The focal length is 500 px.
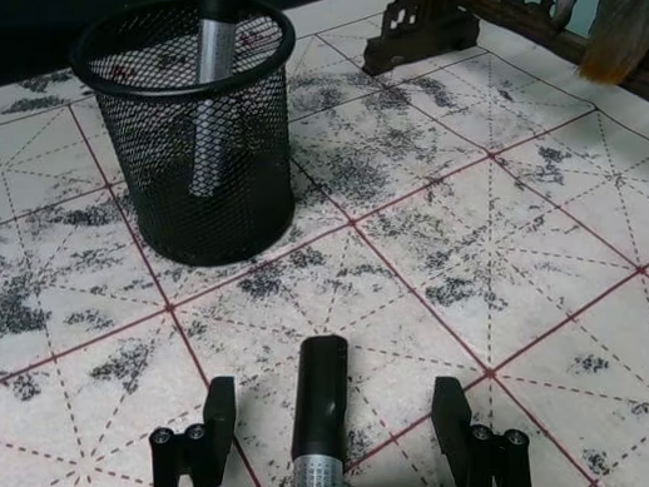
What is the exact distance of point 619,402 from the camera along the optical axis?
0.650 feet

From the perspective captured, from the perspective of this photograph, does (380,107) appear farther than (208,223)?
Yes

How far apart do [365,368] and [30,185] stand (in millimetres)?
220

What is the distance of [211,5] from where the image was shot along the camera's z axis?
0.193 meters

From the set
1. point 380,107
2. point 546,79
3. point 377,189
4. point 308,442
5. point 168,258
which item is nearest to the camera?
point 308,442

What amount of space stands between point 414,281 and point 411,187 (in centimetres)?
6.8

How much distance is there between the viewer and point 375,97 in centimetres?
34.8

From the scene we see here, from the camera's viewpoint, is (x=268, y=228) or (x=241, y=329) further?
(x=268, y=228)

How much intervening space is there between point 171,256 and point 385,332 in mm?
109

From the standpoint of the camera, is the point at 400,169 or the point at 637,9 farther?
the point at 400,169

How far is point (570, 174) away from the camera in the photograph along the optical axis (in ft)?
0.958

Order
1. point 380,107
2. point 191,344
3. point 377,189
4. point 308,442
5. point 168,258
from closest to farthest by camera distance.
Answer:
1. point 308,442
2. point 191,344
3. point 168,258
4. point 377,189
5. point 380,107

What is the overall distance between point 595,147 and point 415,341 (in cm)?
19.1

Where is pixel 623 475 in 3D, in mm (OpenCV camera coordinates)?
(107, 83, 180)

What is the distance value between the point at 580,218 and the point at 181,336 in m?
0.214

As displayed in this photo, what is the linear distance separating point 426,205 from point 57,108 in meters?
0.261

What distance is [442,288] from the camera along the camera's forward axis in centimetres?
23.5

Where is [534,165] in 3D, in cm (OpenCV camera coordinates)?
(12.5, -4.7, 29.7)

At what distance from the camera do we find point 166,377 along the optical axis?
202mm

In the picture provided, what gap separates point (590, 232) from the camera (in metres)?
0.260

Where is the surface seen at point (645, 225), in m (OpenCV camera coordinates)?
(0.170, -0.009, 0.264)

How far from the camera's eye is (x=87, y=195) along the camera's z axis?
0.276 m

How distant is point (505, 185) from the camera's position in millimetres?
284
